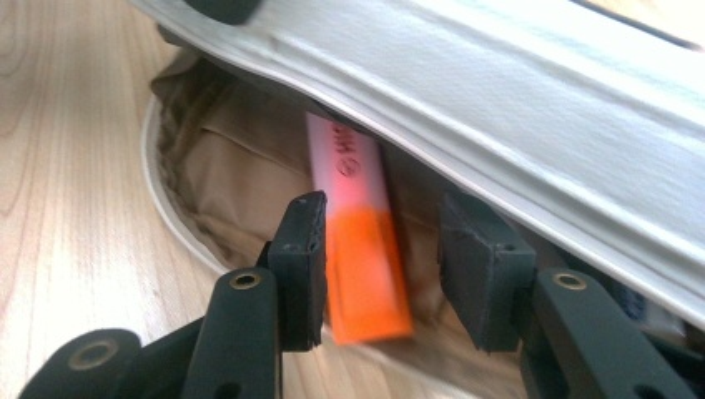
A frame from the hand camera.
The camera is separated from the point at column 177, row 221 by 4.9 in.
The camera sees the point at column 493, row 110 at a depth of 2.8 in.
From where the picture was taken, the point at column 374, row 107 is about 3.2 in away.
